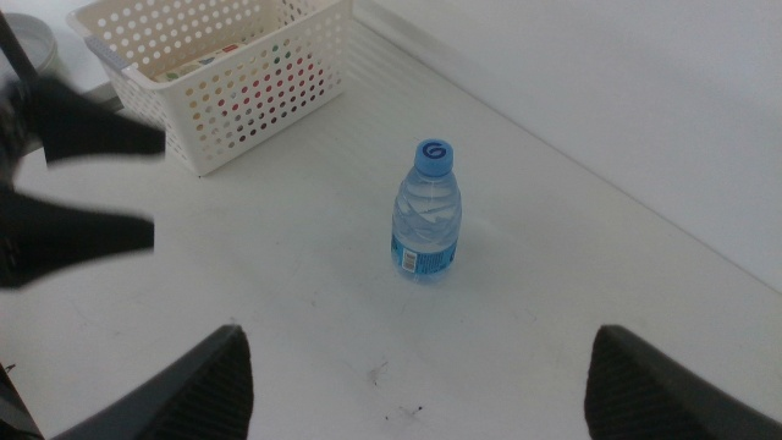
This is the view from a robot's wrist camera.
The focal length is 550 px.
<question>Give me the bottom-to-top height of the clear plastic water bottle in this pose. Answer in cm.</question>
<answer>It stands 17.2 cm high.</answer>
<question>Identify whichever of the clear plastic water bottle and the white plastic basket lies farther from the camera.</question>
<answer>The white plastic basket is the farther one.</answer>
